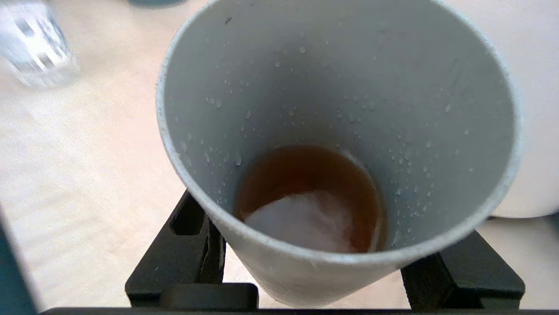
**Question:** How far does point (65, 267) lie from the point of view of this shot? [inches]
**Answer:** 8.2 in

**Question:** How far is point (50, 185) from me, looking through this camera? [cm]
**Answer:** 25.8 cm

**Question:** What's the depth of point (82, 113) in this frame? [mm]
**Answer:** 332 mm

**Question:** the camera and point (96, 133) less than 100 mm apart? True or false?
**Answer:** False

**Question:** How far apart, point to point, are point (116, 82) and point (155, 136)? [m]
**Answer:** 0.132 m

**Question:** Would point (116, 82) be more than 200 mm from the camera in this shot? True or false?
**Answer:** True

